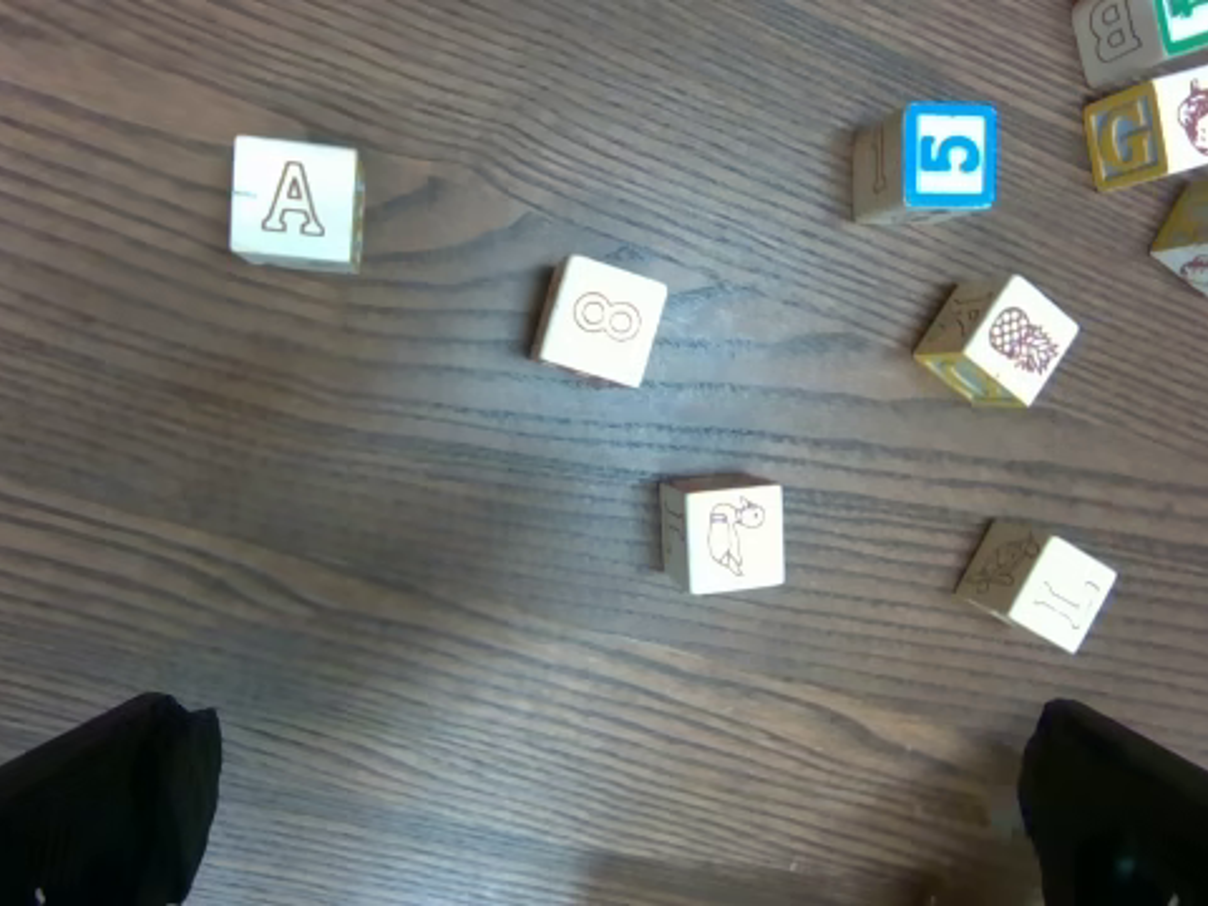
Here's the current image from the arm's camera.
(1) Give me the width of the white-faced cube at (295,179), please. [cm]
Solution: 3.2 cm
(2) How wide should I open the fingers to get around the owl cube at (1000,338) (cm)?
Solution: 3.9 cm
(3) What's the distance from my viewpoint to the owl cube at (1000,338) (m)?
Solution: 0.250 m
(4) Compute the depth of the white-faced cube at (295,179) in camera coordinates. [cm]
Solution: 20.9 cm
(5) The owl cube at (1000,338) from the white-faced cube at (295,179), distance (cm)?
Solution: 20.9 cm
